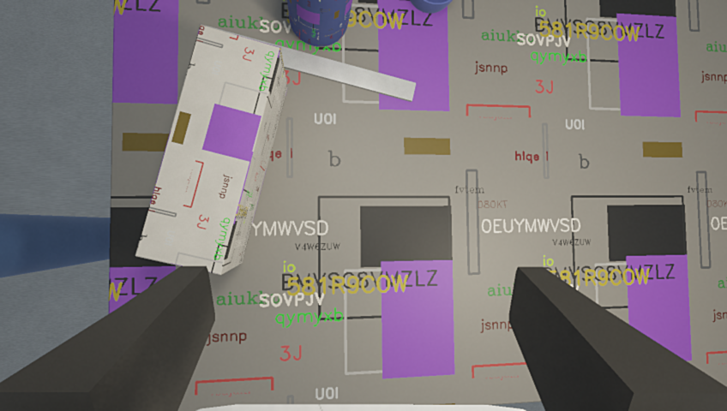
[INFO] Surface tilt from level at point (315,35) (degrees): 90
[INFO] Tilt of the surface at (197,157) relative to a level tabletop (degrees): 0
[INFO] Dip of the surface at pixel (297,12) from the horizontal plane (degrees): 90
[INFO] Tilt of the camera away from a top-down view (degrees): 8
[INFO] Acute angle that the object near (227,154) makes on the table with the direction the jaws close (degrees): 77
